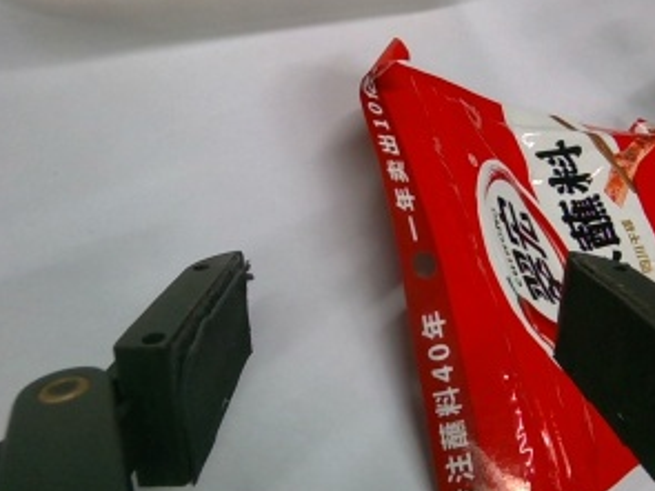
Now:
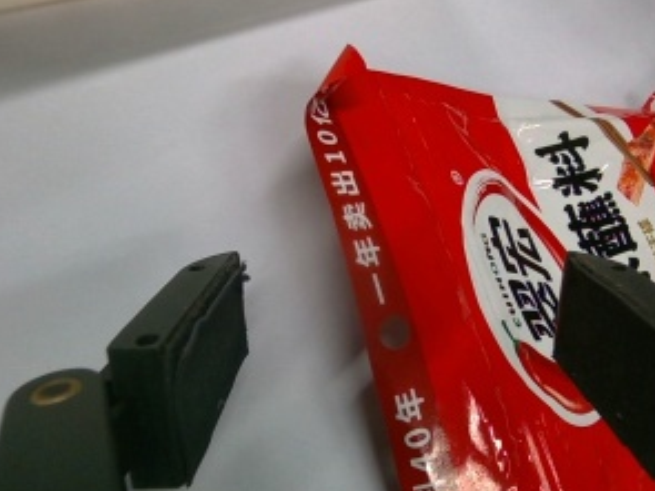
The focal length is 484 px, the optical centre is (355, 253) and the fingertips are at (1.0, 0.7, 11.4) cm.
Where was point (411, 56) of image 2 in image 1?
[437, 64]
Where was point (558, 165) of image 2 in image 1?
[555, 167]
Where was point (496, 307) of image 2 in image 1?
[503, 266]
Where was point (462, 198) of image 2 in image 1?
[477, 177]
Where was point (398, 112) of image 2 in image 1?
[428, 101]
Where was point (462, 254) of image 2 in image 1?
[477, 219]
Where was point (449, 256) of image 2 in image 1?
[467, 217]
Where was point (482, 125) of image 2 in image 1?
[493, 126]
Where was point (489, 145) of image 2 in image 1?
[498, 142]
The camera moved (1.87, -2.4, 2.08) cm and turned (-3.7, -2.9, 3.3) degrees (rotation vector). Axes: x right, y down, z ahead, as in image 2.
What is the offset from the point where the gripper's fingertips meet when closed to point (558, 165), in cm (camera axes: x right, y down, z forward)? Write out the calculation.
Match in image 1: (555, 167)
Lens distortion: small
Without the rotation = (555, 167) rotated by (3.7, 2.9, -3.3) degrees = (581, 119)
Parallax in y = 119 - 165 = -46 px
Pixels from centre = 119 - 253 = -134 px
Depth = (focal length * move down - pixels from centre * move ahead) / parallax = (484 * (-2.4) - (-134) * 2.08) / (-46) = (-1161.6 - (-278.72)) / (-46) = -882.88 / (-46) = 19.2 cm
Right of the camera = (x - centre x) * depth / focal length = (558 - 355) * 19.2 / 484 = 8.1 cm
Down from the camera = (y - centre y) * depth / focal length = (165 - 253) * 19.2 / 484 = -3.5 cm
From the fingertips = (right, down, depth) - fingertips = (8.1, -3.5, 19.2) - (1.0, 0.7, 11.4) = (7.1, -4.2, 7.8) cm
If I closed now, would that point be between the fingertips? no
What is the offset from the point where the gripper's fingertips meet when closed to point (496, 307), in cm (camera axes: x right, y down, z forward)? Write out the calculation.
Match in image 1: (503, 266)
Lens distortion: small
Without the rotation = (503, 266) rotated by (3.7, 2.9, -3.3) degrees = (530, 225)
Parallax in y = 225 - 307 = -82 px
Pixels from centre = 225 - 253 = -28 px
Depth = (focal length * move down - pixels from centre * move ahead) / parallax = (484 * (-2.4) - (-28) * 2.08) / (-82) = (-1161.6 - (-58.24)) / (-82) = -1103.36 / (-82) = 13.5 cm
Right of the camera = (x - centre x) * depth / focal length = (496 - 355) * 13.5 / 484 = 3.9 cm
Down from the camera = (y - centre y) * depth / focal length = (307 - 253) * 13.5 / 484 = 1.5 cm
From the fingertips = (right, down, depth) - fingertips = (3.9, 1.5, 13.5) - (1.0, 0.7, 11.4) = (2.9, 0.8, 2.1) cm
If I closed now, would that point be between the fingertips? no
